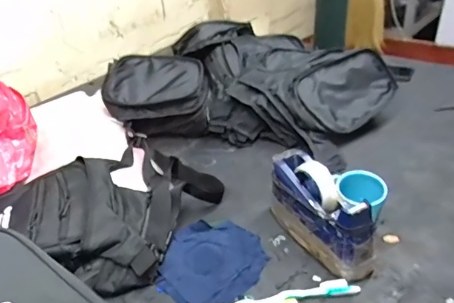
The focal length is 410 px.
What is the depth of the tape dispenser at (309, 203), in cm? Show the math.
Opposite edges: (272, 169), (374, 257)
True size ~ 21.6 cm
Apparent size = sqrt((374 - 272)**2 + (257 - 169)**2) = 135 px
Distance = focal length * true size / apparent size = 410 * 21.6 / 135 = 65.6 cm
